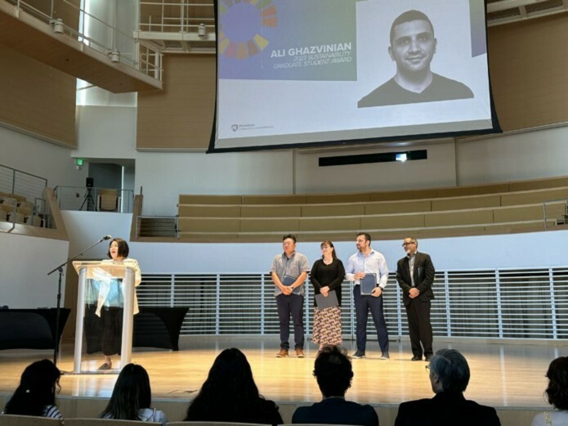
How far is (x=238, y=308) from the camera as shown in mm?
10852

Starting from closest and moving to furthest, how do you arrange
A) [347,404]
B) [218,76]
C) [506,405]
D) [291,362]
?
[347,404] → [506,405] → [291,362] → [218,76]

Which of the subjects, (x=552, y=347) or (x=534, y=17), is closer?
(x=552, y=347)

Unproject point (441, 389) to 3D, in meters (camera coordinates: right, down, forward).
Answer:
(0.56, 0.63, 2.13)

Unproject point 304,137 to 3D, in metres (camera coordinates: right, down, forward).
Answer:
(0.33, -1.25, 9.84)

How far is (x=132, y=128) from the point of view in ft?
44.4

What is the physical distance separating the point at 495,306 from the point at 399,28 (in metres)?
4.74

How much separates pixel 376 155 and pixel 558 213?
167 inches

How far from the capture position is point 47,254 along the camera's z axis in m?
10.0

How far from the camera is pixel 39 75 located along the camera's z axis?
12555 mm

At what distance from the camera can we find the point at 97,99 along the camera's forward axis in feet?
46.2

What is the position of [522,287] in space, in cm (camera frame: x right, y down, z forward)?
(377, 118, 941)

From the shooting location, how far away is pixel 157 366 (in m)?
5.46

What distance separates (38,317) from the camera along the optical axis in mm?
7176

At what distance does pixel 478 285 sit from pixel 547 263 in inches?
46.7

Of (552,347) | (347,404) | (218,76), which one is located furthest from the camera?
(218,76)

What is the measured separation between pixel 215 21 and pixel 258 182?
3870 mm

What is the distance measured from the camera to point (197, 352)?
24.4 ft

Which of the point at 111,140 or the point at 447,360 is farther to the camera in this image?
the point at 111,140

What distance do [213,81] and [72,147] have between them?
3.50m

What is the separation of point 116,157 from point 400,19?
7.11 metres

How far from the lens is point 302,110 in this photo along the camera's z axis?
9.88 metres

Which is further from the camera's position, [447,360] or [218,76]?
[218,76]
